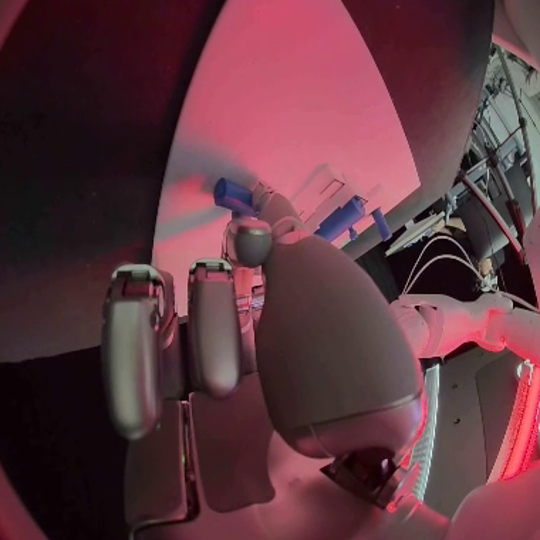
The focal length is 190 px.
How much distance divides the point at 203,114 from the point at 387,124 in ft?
0.456

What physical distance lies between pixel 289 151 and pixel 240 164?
0.032m

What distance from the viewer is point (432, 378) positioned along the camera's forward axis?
1964 millimetres

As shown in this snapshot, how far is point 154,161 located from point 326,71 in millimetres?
97

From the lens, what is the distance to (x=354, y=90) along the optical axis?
0.086 metres

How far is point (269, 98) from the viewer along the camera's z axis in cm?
8.0

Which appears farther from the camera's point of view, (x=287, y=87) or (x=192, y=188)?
(x=192, y=188)

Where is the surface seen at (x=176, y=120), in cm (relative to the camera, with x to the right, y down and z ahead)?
(-4.4, -5.5, 7.2)

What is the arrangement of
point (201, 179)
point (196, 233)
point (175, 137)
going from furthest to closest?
point (196, 233) > point (201, 179) > point (175, 137)

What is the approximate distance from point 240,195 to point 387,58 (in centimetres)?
11.6

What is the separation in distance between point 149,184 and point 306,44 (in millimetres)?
100

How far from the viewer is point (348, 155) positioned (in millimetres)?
138

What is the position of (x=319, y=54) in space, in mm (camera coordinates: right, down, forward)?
(22, -81, 65)

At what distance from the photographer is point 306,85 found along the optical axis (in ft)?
0.258

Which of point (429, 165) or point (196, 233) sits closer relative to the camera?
point (196, 233)

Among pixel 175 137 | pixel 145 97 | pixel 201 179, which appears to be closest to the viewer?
pixel 145 97

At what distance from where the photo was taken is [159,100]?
6.1cm

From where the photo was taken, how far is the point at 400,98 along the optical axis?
0.099m

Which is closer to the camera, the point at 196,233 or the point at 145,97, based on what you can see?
the point at 145,97

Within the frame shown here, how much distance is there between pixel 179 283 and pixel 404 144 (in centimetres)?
27.4

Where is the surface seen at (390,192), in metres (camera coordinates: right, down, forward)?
(0.178, -0.092, 0.239)

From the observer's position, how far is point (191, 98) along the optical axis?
0.066 metres

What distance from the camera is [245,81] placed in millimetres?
68
